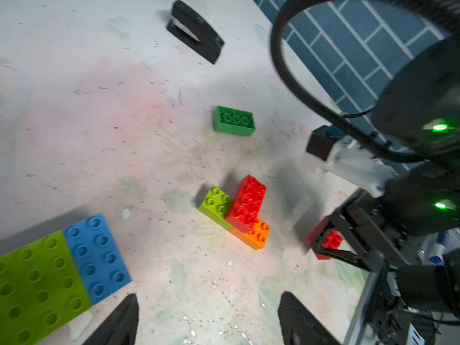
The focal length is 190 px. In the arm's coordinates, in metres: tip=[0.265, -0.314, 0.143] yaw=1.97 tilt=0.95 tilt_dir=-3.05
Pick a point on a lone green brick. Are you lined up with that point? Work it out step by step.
Lone green brick: pixel (233, 120)
Where the gripper would land if lowered vertically: (161, 286)
Gap right in the image ≈ 0.086 m
Gap up in the image ≈ 0.213 m
Image right, in the arm's axes = (cos(yaw), sin(yaw)) = (cos(1.97), sin(1.97)) = (-0.389, 0.921)
Image up, in the arm's axes = (-sin(yaw), cos(yaw)) = (-0.921, -0.389)
Move = gap right * image right + gap up * image up = 0.086 * (-0.389, 0.921) + 0.213 * (-0.921, -0.389) = (-0.230, -0.004) m
New position = tip + move = (0.265, -0.314) + (-0.230, -0.004) = (0.035, -0.318) m
Distance to move = sqrt((-0.230)^2 + (-0.004)^2) = 0.230 m
Lined up (within 0.02 m)? 0.230 >= 0.02, so no
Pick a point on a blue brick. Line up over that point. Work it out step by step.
Blue brick: pixel (97, 257)
Where the gripper would land if lowered vertically: (161, 286)
Gap right in the image ≈ -0.061 m
Gap up in the image ≈ 0.023 m
Image right, in the arm's axes = (cos(yaw), sin(yaw)) = (cos(1.97), sin(1.97)) = (-0.389, 0.921)
Image up, in the arm's axes = (-sin(yaw), cos(yaw)) = (-0.921, -0.389)
Move = gap right * image right + gap up * image up = -0.061 * (-0.389, 0.921) + 0.023 * (-0.921, -0.389) = (0.003, -0.065) m
New position = tip + move = (0.265, -0.314) + (0.003, -0.065) = (0.268, -0.379) m
Distance to move = sqrt(0.003^2 + (-0.065)^2) = 0.065 m
Lined up already (within 0.02 m)? 0.065 >= 0.02, so no
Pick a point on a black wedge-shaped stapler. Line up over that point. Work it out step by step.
Black wedge-shaped stapler: pixel (194, 31)
Where the gripper would land if lowered vertically: (161, 286)
Gap right in the image ≈ 0.014 m
Gap up in the image ≈ 0.353 m
Image right, in the arm's axes = (cos(yaw), sin(yaw)) = (cos(1.97), sin(1.97)) = (-0.389, 0.921)
Image up, in the arm's axes = (-sin(yaw), cos(yaw)) = (-0.921, -0.389)
Move = gap right * image right + gap up * image up = 0.014 * (-0.389, 0.921) + 0.353 * (-0.921, -0.389) = (-0.331, -0.124) m
New position = tip + move = (0.265, -0.314) + (-0.331, -0.124) = (-0.066, -0.438) m
Distance to move = sqrt((-0.331)^2 + (-0.124)^2) = 0.353 m
Lined up already (within 0.02 m)? 0.353 >= 0.02, so no
